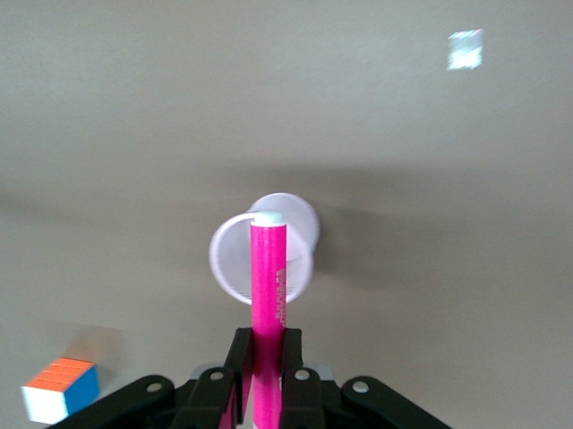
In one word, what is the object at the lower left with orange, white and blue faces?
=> Cube
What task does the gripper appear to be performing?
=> The gripper appears to be placing a pink marker into a white cup.
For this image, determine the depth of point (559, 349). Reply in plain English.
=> Roughly 0.373 meters.
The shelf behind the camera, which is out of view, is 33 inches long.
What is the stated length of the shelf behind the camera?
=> The shelf behind the camera is stated to be 33 inches long.
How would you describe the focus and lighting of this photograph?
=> Slightly soft focus, with dim, muted lighting
